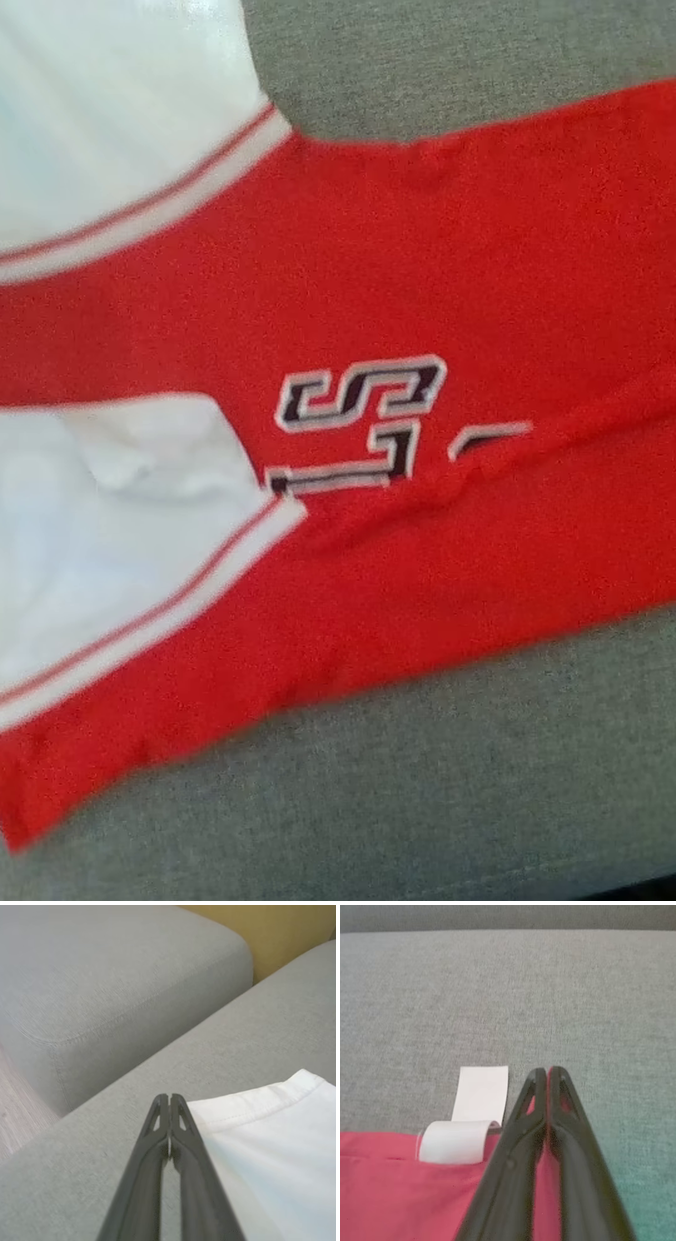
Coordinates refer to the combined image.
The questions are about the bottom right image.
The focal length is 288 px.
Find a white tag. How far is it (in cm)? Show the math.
Position in the image: (479, 1100)
Edge pixels: (456, 1092), (506, 1094)
Size in pixels = sqrt((506 - 456)^2 + (1094 - 1092)^2) = 50 px
Actual size: about 2.5 cm
Distance from the camera = focal length * actual size / size in pixels = 288 * 2.5 / 50 = 14.4 cm
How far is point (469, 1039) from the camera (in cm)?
16.2
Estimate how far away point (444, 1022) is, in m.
0.169
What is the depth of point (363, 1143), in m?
0.130
